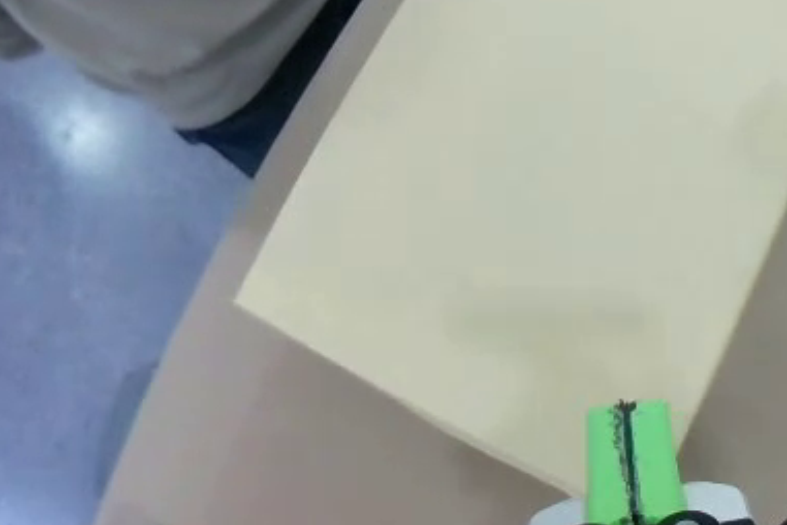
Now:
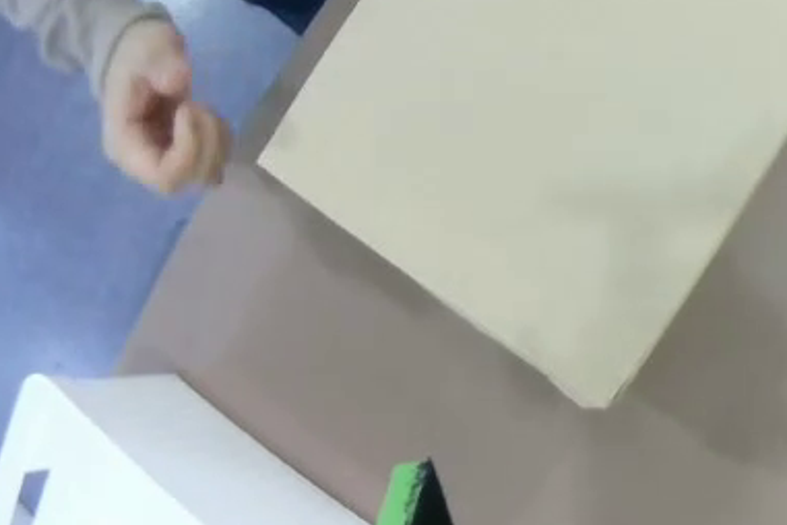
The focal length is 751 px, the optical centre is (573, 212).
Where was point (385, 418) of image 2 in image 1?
out of view
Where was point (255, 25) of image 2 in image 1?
[179, 170]
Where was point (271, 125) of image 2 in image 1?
[243, 261]
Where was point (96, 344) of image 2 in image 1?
[48, 505]
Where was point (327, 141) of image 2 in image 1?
[311, 272]
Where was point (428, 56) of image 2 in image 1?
[408, 176]
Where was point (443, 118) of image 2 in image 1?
[431, 238]
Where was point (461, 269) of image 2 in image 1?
[468, 390]
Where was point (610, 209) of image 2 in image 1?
[613, 312]
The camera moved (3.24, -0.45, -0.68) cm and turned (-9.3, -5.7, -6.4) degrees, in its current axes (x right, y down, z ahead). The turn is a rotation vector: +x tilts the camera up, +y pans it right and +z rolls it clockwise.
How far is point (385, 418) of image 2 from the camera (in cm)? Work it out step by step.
Same point in image 1: out of view, so can't triangulate
Depth by eye ≈ 46.8 cm
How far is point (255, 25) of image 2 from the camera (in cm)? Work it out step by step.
Same point in image 1: (179, 170)
Lens distortion: too large to triangulate
Depth by eye ≈ 154.5 cm
